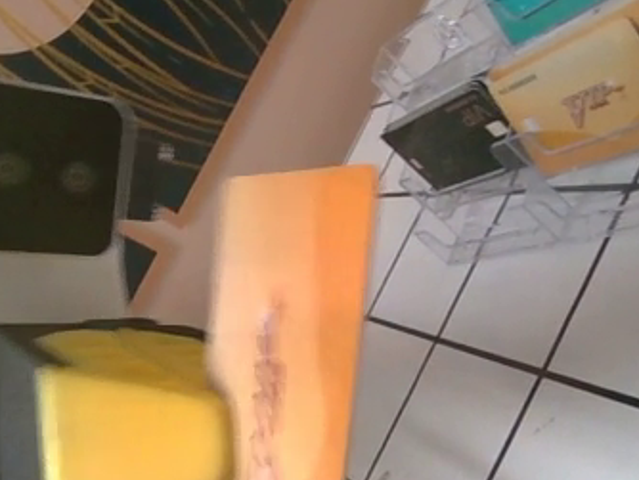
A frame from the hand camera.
farther from camera (the spot at pixel column 519, row 67 vs the card at column 291, row 333): spot at pixel column 519, row 67
farther from camera (the tray at column 588, row 65 vs the spot at pixel column 381, row 98): spot at pixel column 381, row 98
farther from camera (the spot at pixel column 337, row 452 vs the spot at pixel column 571, row 257): spot at pixel column 571, row 257
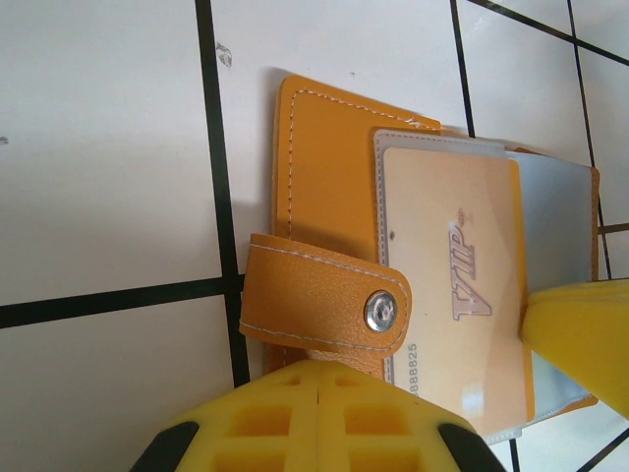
farther from camera (the spot at pixel column 617, row 159 vs the holder at column 323, row 166): spot at pixel column 617, row 159
farther from camera (the spot at pixel column 42, row 52 vs the spot at pixel column 494, row 91): spot at pixel column 494, row 91
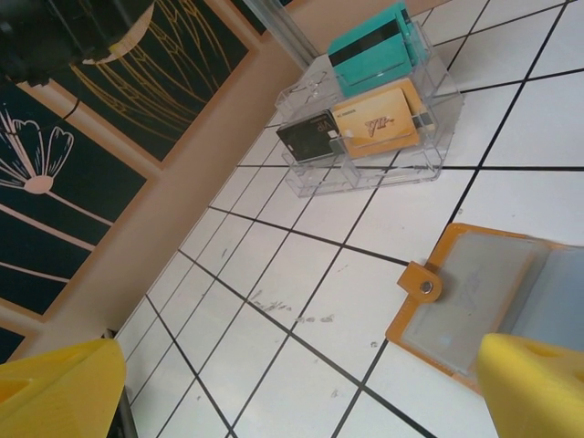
farther from camera (the spot at pixel column 363, row 373 vs the tan card at column 376, row 120): tan card at column 376, row 120
farther from camera (the teal card at column 370, row 45 vs the spot at pixel column 557, row 102): teal card at column 370, row 45
